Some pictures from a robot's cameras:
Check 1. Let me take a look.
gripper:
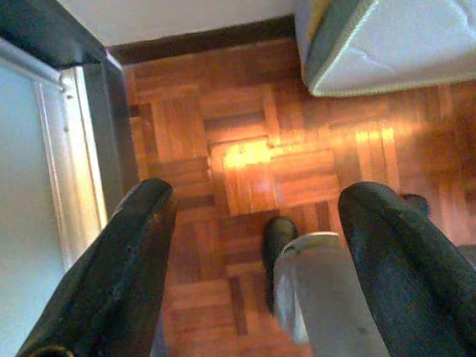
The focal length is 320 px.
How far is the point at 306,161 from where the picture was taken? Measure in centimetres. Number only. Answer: 65.4
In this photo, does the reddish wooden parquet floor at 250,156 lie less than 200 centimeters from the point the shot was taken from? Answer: yes
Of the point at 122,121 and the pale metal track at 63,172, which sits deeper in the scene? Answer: point at 122,121
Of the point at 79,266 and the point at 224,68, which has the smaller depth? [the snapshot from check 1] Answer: point at 79,266
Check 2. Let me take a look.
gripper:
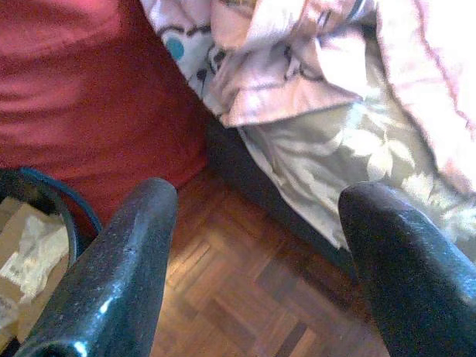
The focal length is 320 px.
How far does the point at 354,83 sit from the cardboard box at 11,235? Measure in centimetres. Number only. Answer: 59.9
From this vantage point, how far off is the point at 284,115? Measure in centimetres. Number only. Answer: 39.5
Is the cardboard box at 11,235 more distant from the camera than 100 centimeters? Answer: no
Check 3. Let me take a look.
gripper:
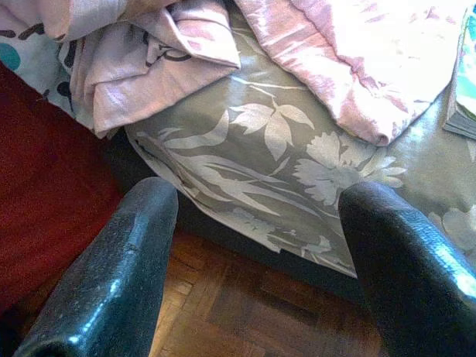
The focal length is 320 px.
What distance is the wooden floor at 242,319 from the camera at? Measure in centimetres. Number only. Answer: 60.0
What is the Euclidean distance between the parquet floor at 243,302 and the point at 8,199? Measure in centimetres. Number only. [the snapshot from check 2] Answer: 48.8
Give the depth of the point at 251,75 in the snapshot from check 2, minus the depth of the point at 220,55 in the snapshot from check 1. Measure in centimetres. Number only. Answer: -28.7
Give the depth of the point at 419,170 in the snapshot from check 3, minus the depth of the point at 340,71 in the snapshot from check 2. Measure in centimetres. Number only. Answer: -5.2
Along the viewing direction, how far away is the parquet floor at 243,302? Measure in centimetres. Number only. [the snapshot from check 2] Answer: 68.0
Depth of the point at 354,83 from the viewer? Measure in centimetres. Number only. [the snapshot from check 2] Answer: 36.5
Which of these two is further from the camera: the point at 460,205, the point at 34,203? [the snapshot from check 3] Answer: point at 34,203
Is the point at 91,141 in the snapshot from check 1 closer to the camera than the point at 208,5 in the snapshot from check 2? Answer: no
